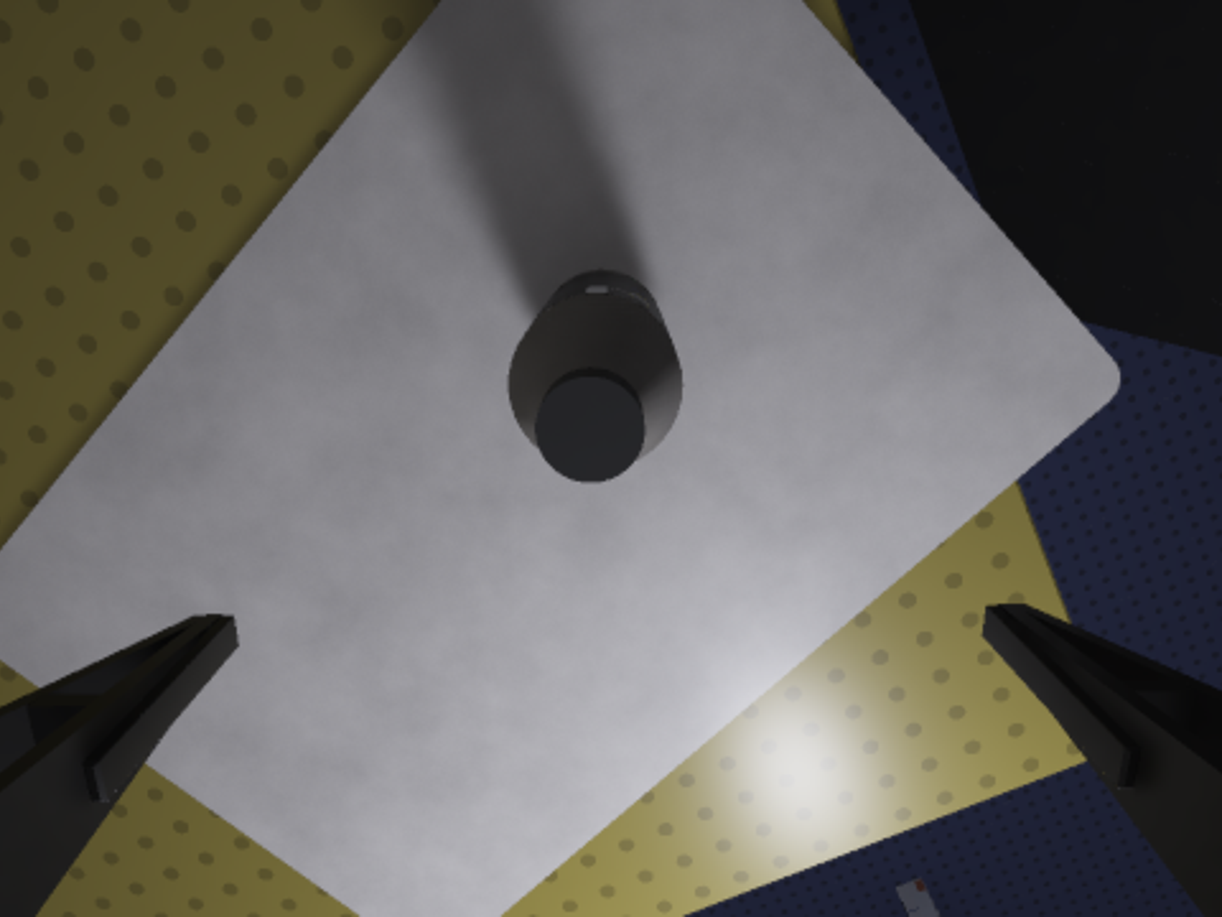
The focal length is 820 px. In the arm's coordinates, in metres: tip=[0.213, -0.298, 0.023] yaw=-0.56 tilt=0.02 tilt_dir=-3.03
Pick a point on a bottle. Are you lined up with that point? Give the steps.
Bottle: at (594, 401)
Spot straight below the gripper: (613, 423)
Offset right in the picture: about -0.004 m
Offset up in the picture: about 0.007 m
Picture right, in the arm's axes = (cos(yaw), sin(yaw)) = (cos(-0.56), sin(-0.56)) = (0.847, -0.531)
Picture up, in the arm's axes = (-sin(yaw), cos(yaw)) = (0.531, 0.847)
Move = offset right * picture right + offset up * picture up = -0.004 * (0.847, -0.531) + 0.007 * (0.531, 0.847) = (0.000, 0.008) m
New position = tip + move = (0.213, -0.298) + (0.000, 0.008) = (0.213, -0.290) m
Length of the move = sqrt(0.000^2 + 0.008^2) = 0.008 m
Lined up (within 0.02 m)? 0.008 < 0.02, so yes
